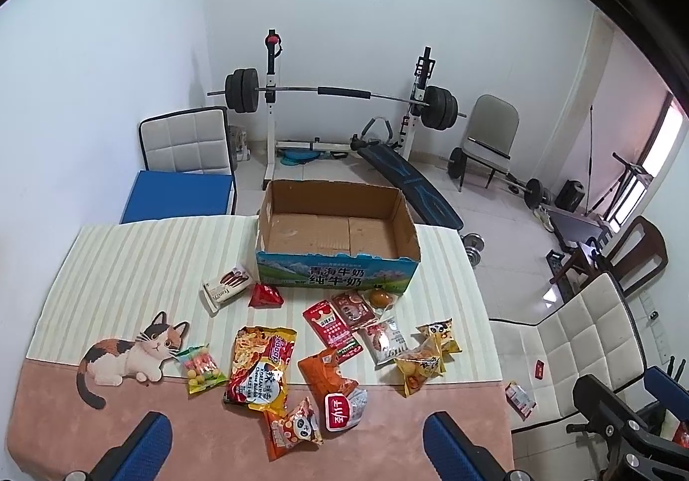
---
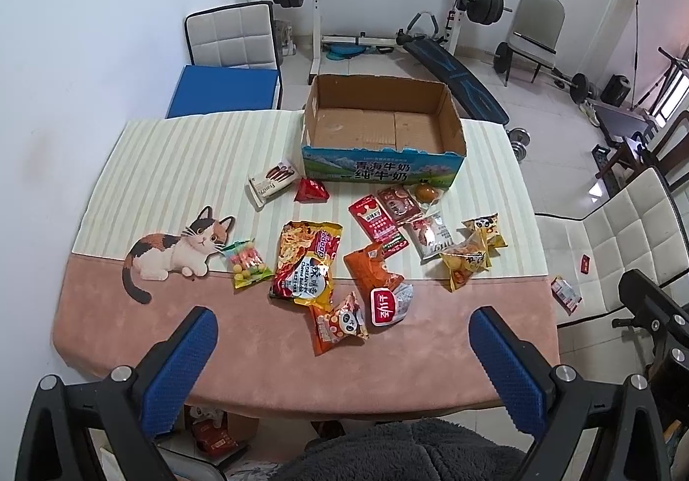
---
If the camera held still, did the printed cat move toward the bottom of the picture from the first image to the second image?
no

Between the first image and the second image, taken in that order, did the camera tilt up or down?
down

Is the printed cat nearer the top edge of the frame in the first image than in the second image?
no

